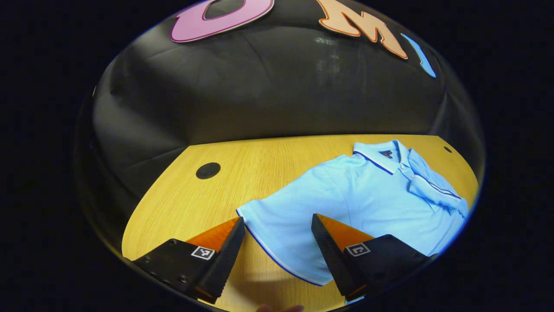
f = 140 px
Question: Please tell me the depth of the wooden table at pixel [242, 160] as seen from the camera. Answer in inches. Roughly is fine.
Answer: 11 in

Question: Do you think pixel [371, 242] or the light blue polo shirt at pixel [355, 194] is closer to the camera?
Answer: Pixel [371, 242]

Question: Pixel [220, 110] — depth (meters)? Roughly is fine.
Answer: 0.29 m

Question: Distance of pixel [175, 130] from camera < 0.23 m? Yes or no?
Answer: No

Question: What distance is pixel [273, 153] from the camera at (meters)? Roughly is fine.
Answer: 0.28 m

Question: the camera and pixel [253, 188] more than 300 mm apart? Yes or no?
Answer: No

